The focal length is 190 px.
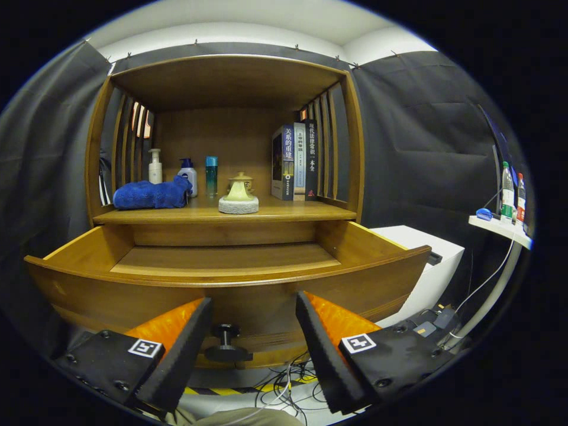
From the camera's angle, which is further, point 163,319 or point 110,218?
point 110,218

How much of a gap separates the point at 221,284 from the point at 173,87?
579 mm

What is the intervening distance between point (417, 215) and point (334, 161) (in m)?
0.91

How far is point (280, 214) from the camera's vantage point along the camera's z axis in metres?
0.35

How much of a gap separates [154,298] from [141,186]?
0.35m

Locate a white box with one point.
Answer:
[445, 272]

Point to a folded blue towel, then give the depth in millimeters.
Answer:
(152, 193), 344 millimeters

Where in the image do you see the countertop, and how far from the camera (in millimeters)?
(282, 212), 381 millimeters

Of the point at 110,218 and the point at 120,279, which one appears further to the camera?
the point at 110,218

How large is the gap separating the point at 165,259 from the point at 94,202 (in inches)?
8.79

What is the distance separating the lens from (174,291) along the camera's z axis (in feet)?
0.37

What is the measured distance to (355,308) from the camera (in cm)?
17.1

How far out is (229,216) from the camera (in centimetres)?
32.9

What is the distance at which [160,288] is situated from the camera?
0.11 metres

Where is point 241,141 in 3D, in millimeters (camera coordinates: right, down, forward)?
(-145, -299, 642)

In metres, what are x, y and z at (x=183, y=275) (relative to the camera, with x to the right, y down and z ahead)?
(-0.192, 0.139, 0.320)

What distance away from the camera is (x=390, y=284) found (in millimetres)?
179

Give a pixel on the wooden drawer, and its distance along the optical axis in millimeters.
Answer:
(116, 296), 100 millimeters

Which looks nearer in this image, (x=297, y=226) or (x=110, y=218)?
(x=110, y=218)

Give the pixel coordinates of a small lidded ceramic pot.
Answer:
(242,177)

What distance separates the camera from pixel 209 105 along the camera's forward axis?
54.6 centimetres

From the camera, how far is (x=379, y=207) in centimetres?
122.4
